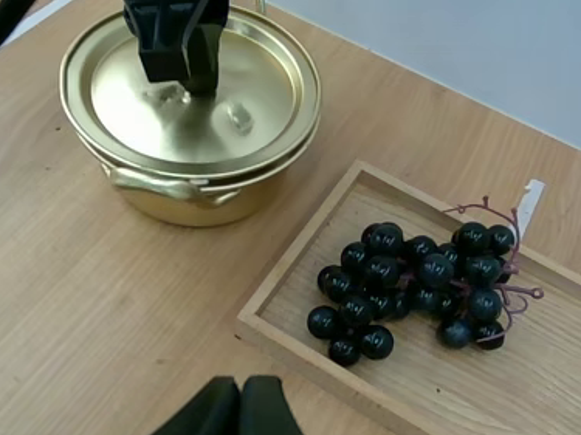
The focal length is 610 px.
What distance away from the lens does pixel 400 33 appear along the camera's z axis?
1.753 feet

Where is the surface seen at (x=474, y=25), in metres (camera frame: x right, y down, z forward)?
(0.150, -0.156, 0.490)

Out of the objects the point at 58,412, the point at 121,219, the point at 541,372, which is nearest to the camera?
the point at 58,412

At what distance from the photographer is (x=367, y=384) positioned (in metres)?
0.345

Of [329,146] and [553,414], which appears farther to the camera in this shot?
[329,146]

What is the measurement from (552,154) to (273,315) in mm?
288

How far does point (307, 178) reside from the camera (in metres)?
0.463

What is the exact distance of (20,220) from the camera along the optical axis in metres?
0.416

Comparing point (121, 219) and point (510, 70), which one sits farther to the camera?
point (510, 70)

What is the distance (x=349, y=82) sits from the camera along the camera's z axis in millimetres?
534

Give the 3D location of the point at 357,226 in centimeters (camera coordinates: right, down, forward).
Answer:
(4.8, 0.7, 43.0)

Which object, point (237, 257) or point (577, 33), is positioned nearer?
point (237, 257)

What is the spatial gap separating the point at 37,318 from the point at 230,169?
15.1cm

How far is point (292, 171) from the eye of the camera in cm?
46.6

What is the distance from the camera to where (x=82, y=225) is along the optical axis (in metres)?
0.419

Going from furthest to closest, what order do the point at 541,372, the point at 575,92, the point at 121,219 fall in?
the point at 575,92 > the point at 121,219 > the point at 541,372

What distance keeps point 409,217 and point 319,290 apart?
94 millimetres

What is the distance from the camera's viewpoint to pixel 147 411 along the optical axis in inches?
13.71

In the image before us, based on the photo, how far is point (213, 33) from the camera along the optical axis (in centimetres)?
33.4

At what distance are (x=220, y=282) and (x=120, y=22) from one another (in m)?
0.193

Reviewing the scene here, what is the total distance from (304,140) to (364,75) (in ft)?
0.589

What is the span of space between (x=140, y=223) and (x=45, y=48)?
20.2cm

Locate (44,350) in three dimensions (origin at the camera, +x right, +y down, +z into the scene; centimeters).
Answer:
(-14.8, 8.0, 36.4)
